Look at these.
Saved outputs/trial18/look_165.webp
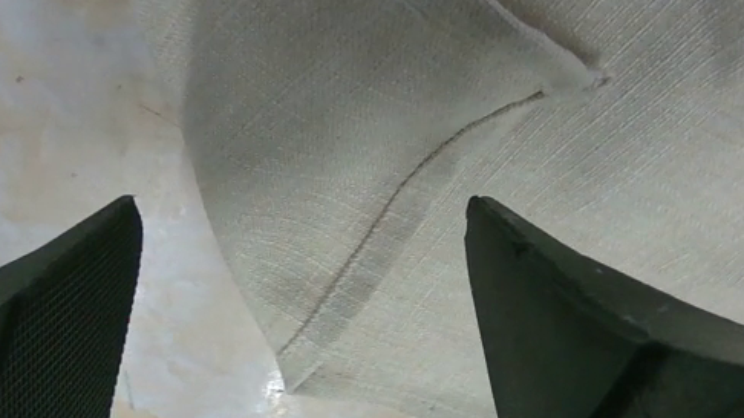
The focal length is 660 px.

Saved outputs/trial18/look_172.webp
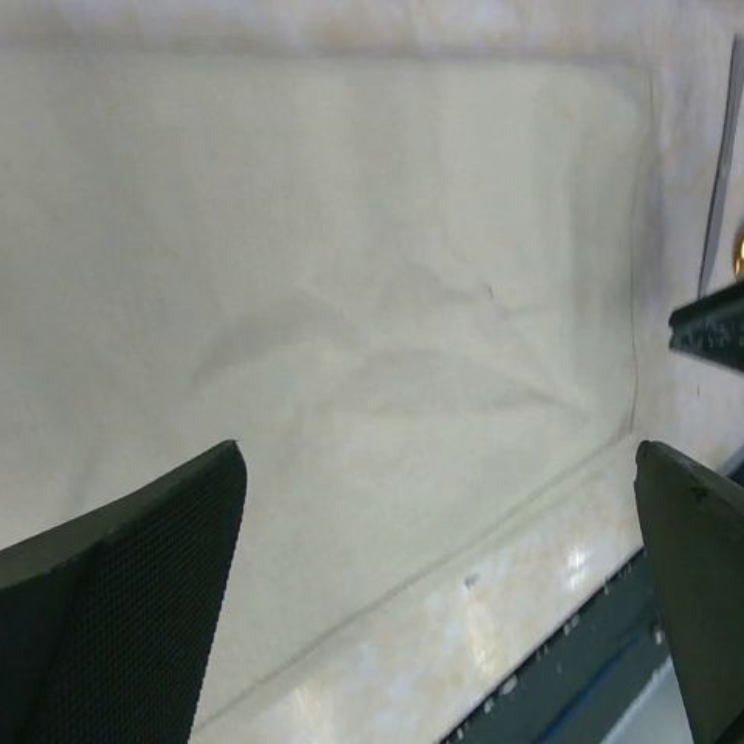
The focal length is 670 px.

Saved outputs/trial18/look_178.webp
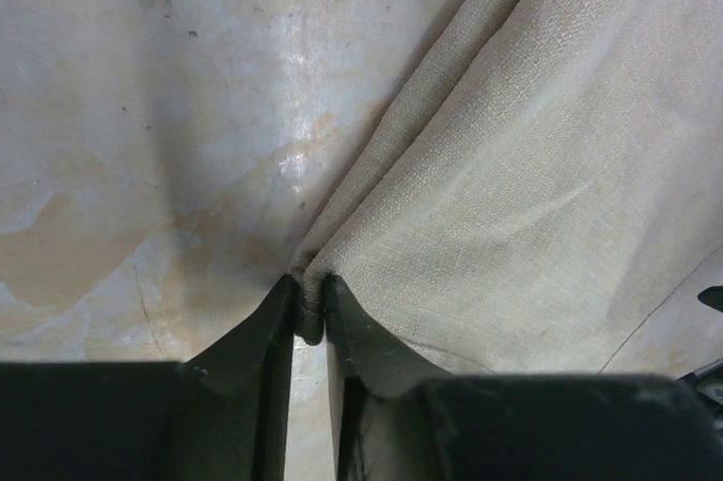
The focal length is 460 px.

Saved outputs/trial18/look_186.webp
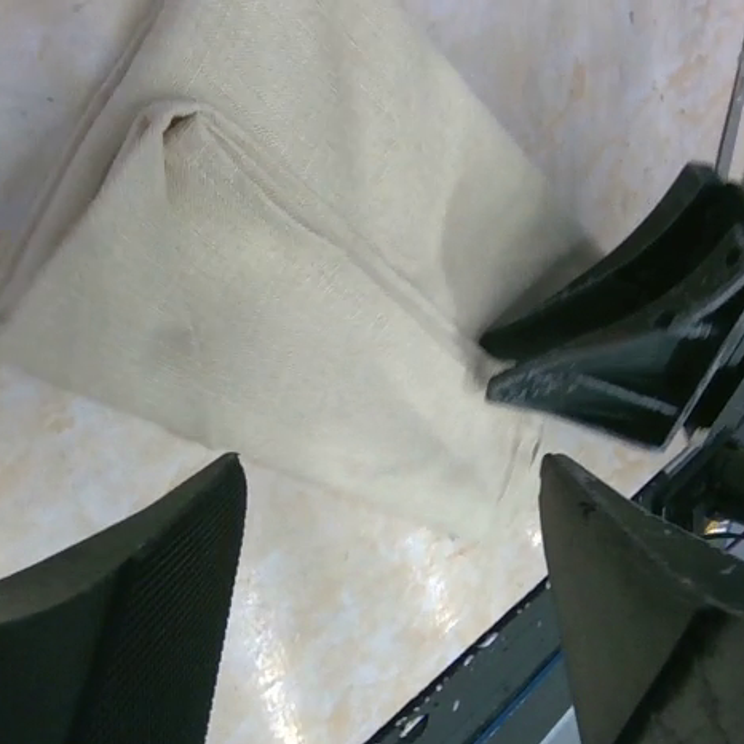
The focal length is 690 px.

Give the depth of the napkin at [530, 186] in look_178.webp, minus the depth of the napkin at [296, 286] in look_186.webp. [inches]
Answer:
-2.9
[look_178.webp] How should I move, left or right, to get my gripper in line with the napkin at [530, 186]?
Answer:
right
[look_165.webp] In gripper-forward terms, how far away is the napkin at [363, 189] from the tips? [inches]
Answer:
0.7
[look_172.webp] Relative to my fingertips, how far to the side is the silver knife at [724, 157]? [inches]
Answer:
right 8.2
